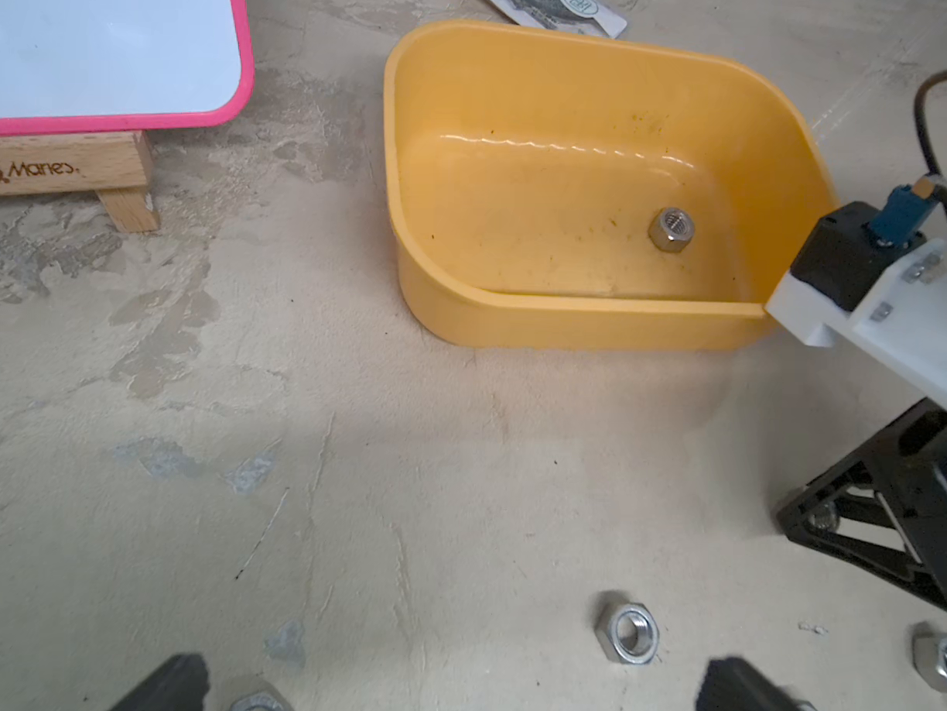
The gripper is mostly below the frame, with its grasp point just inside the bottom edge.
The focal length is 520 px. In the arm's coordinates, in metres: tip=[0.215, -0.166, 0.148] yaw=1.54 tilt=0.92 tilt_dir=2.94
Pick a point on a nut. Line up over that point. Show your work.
Nut: pixel (946, 666)
Going straight down, the gripper lands at: (397, 662)
Offset right in the picture ~ 0.272 m
Offset up in the picture ~ -0.004 m
Picture right, in the arm's axes = (cos(yaw), sin(yaw)) = (cos(1.54), sin(1.54)) = (0.031, 1.000)
Picture up, in the arm's axes = (-sin(yaw), cos(yaw)) = (-1.000, 0.031)
Move = offset right * picture right + offset up * picture up = 0.272 * (0.031, 1.000) + (-0.004) * (-1.000, 0.031) = (0.012, 0.272) m
Goal = tip + move = (0.215, -0.166) + (0.012, 0.272) = (0.227, 0.106) m
Length of the move = sqrt(0.012**2 + 0.272**2) = 0.272 m
Lined up to begin with (within 0.02 m)? 0.272 >= 0.02, so no
